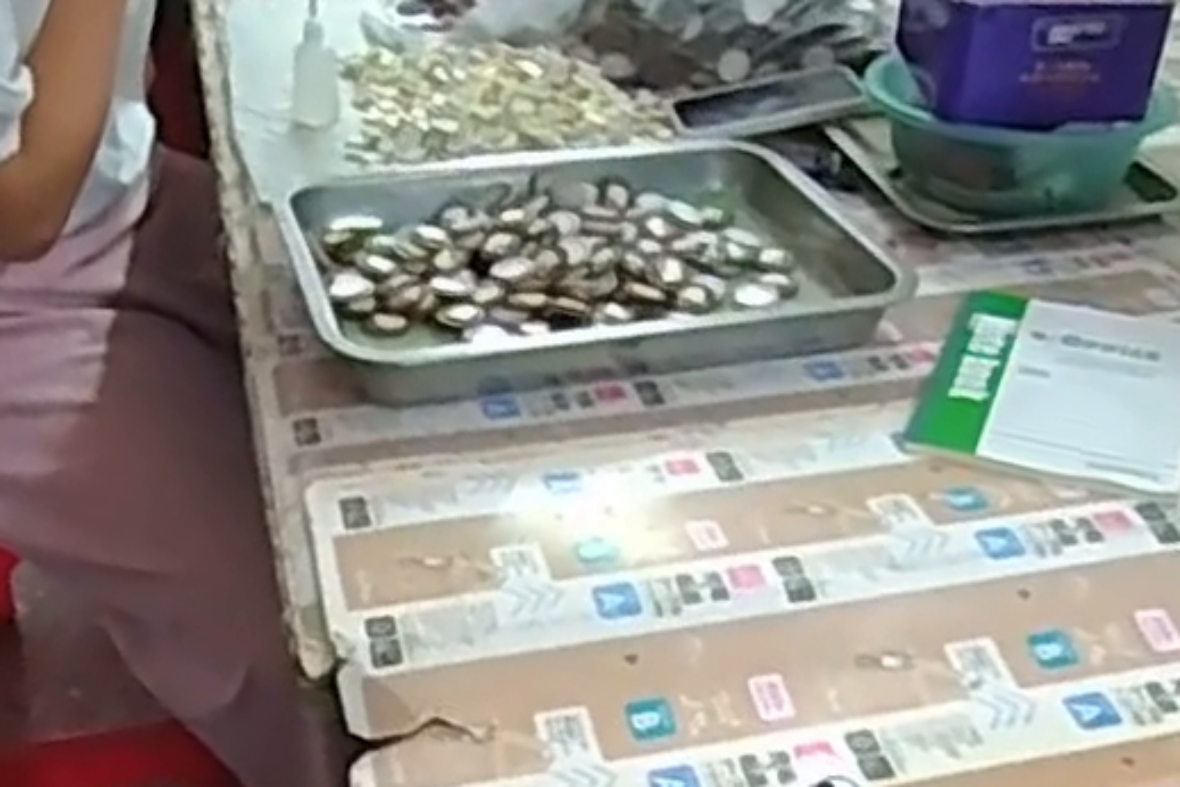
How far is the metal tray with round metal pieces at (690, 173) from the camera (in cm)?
94.8
